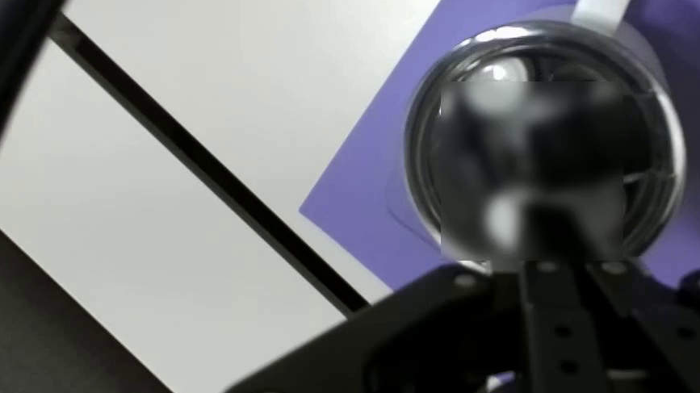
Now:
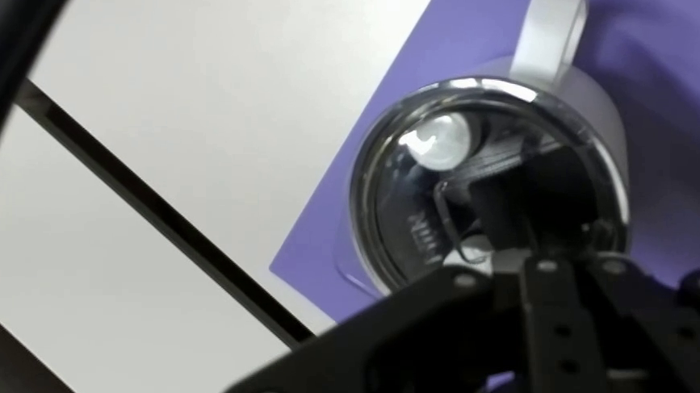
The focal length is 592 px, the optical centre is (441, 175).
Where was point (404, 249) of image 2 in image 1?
[453, 191]
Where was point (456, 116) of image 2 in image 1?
[515, 61]
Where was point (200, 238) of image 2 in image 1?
[230, 177]
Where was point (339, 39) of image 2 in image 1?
out of view
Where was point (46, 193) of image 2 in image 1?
[76, 126]
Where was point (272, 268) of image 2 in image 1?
[303, 210]
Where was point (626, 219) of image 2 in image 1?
[679, 170]
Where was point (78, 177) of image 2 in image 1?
[109, 112]
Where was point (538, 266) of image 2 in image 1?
on the gripper
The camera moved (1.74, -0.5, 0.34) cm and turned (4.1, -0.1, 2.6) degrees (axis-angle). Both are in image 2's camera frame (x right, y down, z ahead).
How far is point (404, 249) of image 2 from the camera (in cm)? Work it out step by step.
Match in image 1: (453, 191)
Lens distortion: small
Without the rotation = (453, 191) rotated by (-4.1, 0.1, -2.6) degrees = (456, 233)
Parallax in x = 456 - 404 = 52 px
Pixels from centre = 456 - 441 = 15 px
Depth = (focal length × move right - pixels from centre × move ahead) / parallax = (592 × 1.74 - 15 × 0.34) / 52 = (1030.08 - 5.1) / 52 = 1024.98 / 52 = 19.7 cm
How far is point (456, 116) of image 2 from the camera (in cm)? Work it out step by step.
Match in image 1: (515, 61)
Lens distortion: small
Without the rotation = (515, 61) rotated by (-4.1, 0.1, -2.6) degrees = (511, 101)
Parallax in x = 511 - 456 = 55 px
Pixels from centre = 511 - 441 = 70 px
Depth = (focal length × move right - pixels from centre × move ahead) / parallax = (592 × 1.74 - 70 × 0.34) / 55 = (1030.08 - 23.8) / 55 = 1006.28 / 55 = 18.3 cm
